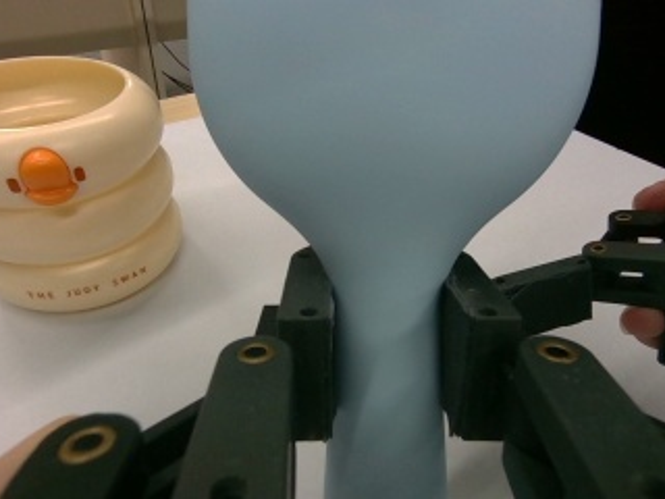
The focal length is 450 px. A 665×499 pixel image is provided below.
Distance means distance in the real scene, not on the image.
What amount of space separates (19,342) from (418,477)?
8.38 inches

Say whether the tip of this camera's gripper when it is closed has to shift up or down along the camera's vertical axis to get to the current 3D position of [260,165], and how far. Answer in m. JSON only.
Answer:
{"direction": "up", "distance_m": 0.023}

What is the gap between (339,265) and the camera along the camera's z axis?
0.087m

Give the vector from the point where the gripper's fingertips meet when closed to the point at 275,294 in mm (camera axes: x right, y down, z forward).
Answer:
(-44, 18, 143)

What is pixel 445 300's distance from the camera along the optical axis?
87 millimetres

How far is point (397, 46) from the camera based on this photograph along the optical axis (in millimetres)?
69

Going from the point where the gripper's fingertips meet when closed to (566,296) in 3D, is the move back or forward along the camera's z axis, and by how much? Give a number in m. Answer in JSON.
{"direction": "forward", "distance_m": 0.037}

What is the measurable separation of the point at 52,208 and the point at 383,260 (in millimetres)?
168

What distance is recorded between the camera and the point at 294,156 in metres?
0.078

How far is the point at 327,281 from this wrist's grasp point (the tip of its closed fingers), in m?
0.027

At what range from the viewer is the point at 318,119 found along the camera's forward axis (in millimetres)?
75

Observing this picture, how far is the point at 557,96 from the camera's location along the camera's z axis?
75 millimetres

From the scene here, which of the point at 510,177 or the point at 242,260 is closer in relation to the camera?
the point at 510,177

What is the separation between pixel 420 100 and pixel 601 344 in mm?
232

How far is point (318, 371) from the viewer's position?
7.9 centimetres

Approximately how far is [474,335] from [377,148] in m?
0.035

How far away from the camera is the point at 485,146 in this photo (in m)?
0.075

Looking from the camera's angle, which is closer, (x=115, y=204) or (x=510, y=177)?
(x=510, y=177)

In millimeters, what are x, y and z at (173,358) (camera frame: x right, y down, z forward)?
(-77, 53, 219)

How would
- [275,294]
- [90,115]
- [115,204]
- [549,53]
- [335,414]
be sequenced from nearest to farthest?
[549,53], [335,414], [90,115], [115,204], [275,294]

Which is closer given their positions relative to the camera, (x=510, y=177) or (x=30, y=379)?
(x=510, y=177)

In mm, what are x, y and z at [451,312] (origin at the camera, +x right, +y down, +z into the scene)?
(22, 12, 83)

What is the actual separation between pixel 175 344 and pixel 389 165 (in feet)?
0.605

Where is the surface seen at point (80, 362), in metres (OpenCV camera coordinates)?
(-0.119, 0.054, 0.214)

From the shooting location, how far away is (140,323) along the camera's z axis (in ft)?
0.768

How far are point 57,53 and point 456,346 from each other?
1.737m

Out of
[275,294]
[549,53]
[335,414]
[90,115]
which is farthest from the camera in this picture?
[275,294]
